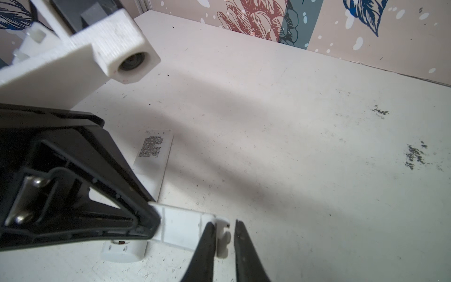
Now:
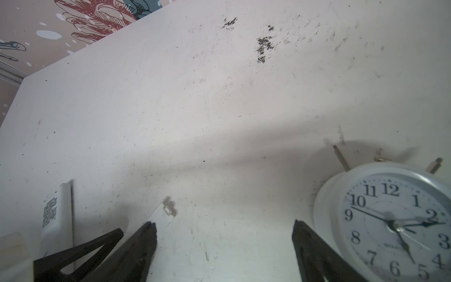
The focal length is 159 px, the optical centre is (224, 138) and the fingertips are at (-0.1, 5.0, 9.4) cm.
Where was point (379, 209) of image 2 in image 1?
out of view
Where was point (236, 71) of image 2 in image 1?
[381, 157]
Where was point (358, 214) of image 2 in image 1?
out of view
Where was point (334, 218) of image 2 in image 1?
out of view
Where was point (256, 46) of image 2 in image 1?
[406, 150]
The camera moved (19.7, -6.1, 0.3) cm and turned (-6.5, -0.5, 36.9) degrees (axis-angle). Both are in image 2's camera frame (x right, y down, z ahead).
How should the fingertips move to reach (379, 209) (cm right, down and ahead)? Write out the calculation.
Same point in image 1: out of view, so can't triangulate
Estimated depth ≈ 10.9 cm
Right of the camera ≈ 10.7 cm
Down from the camera ≈ 4.6 cm
From the fingertips = (right, down, depth) − fingertips = (10.7, 4.6, 10.9) − (-0.1, 5.0, 9.4) = (10.8, -0.4, 1.5) cm
Between the fingers? no
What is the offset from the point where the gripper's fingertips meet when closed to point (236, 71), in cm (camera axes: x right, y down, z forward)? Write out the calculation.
Same point in image 1: (381, 157)
Lens distortion: small
With the camera's turn undone = (381, 157) rotated by (6.5, 0.5, -36.9) degrees = (362, 38)
Shift in x = 362 − 236 = 126 px
Pixels from centre = 362 − 224 = 138 px
Depth = (focal length × move right − pixels from centre × move ahead) / shift = (159 × 19.7 − 138 × 0.3) / 126 = (3132.3 − 41.4) / 126 = 3090.9 / 126 = 24.5 cm
Right of the camera ≈ 1.8 cm
Down from the camera ≈ -9.8 cm
From the fingertips = (right, down, depth) − fingertips = (1.8, -9.8, 24.5) − (-0.1, 5.0, 9.4) = (1.9, -14.8, 15.1) cm
Between the fingers? no
